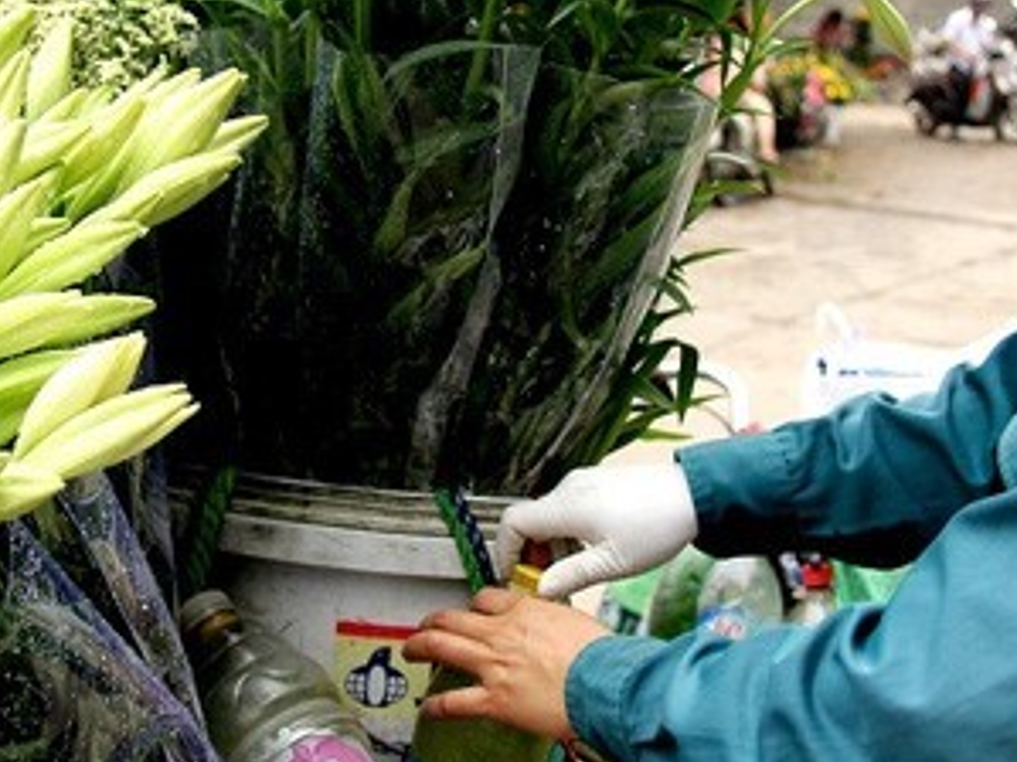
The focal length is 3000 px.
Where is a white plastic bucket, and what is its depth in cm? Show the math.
Location: (348, 583)
Edges: (249, 477), (430, 675)
Size in pixels = √((430 − 249)² + (675 − 477)²) = 268 px
Physical size ≈ 16.2 cm
Depth = focal length × physical size / size in pixels = 3000 × 16.2 / 268 = 181.3 cm
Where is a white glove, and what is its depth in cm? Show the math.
Location: (603, 525)
Edges: (498, 552), (692, 501)
Size in pixels = √((692 − 498)² + (552 − 501)²) = 201 px
Physical size ≈ 12.4 cm
Depth = focal length × physical size / size in pixels = 3000 × 12.4 / 201 = 185.1 cm
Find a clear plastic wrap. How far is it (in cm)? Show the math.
Location: (430, 267)
Edges: (164, 369), (709, 124)
Size in pixels = √((709 − 164)² + (369 − 124)²) = 598 px
Physical size ≈ 36.3 cm
Depth = focal length × physical size / size in pixels = 3000 × 36.3 / 598 = 182.1 cm
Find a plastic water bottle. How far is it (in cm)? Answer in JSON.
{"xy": [474, 736], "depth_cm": 179.5}
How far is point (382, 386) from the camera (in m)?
1.820
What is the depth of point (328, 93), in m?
1.761
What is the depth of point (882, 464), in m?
1.964
